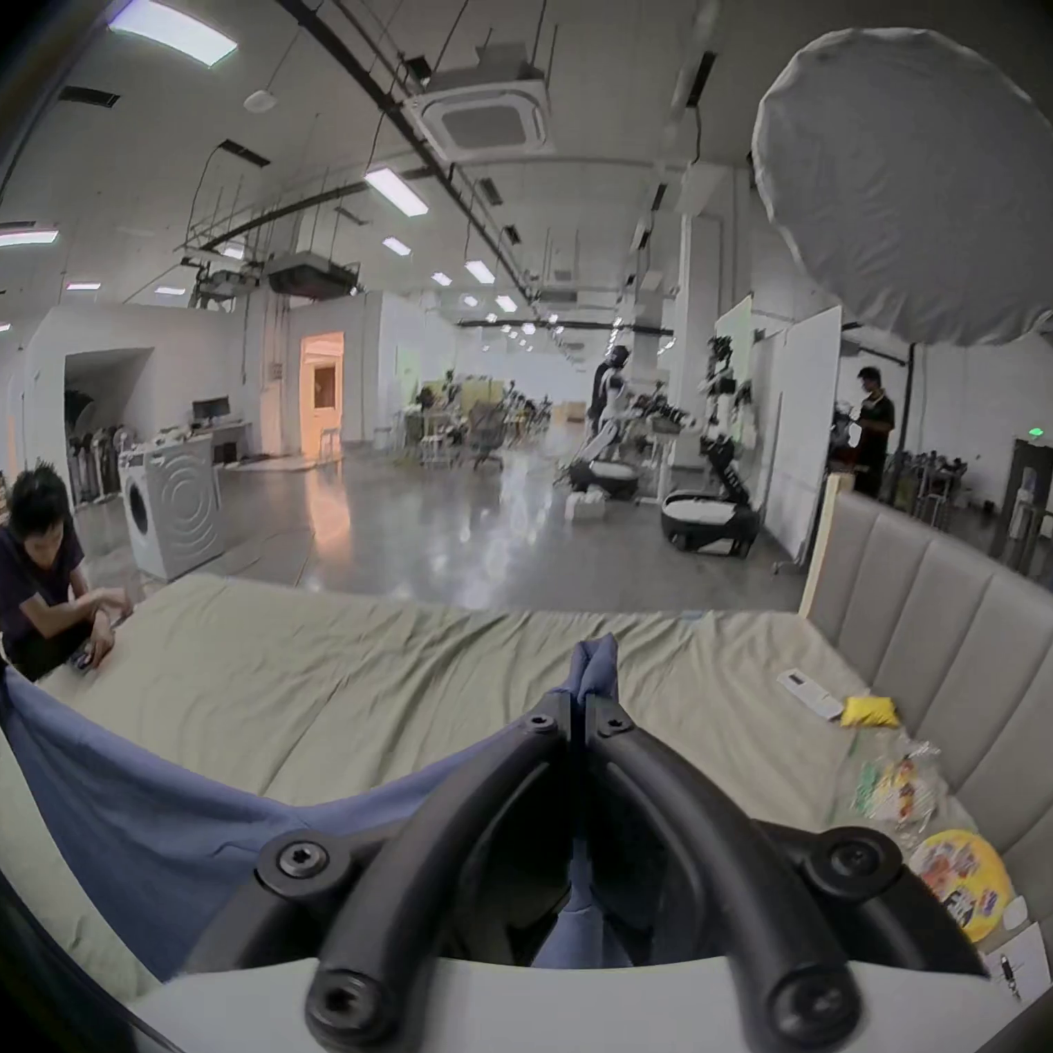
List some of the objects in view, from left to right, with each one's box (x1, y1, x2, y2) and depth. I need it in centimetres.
ceiling air conditioner: [263, 251, 358, 301], 441.3 cm
yellow packet: [840, 696, 899, 727], 56.3 cm

